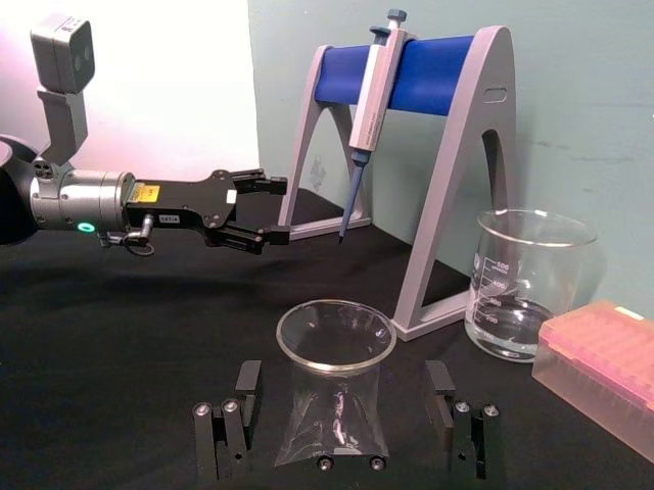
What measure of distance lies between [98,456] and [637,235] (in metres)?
0.448

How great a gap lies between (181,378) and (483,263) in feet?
0.914

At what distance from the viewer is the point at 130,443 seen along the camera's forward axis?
27.7cm

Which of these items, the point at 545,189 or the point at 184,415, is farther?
the point at 545,189

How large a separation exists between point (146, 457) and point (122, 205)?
0.209 m

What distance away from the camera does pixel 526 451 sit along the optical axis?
0.274 metres

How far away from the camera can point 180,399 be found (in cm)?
31.4

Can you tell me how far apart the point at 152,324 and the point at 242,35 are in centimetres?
83.2

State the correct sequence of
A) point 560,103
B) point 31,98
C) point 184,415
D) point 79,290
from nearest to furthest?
point 184,415 < point 560,103 < point 79,290 < point 31,98

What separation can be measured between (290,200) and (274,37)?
1.632 ft

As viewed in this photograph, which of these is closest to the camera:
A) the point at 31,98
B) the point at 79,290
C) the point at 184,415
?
the point at 184,415

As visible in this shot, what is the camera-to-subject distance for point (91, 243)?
1.976ft

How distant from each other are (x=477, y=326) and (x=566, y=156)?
18.1 cm

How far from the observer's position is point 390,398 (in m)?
0.321

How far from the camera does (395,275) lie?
1.688ft

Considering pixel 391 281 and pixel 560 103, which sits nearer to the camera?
pixel 560 103

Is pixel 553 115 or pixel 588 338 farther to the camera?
pixel 553 115

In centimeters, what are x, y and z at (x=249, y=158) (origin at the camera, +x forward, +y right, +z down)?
(110.6, -20.5, -23.8)

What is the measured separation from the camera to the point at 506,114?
0.351 m

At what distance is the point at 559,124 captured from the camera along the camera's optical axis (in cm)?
37.6

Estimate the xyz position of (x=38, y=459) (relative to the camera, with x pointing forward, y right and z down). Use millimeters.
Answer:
(265, -190, 143)

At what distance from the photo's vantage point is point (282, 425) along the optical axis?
0.291 m

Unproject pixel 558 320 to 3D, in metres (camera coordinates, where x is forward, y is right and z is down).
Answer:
(0.328, 0.192, 0.062)
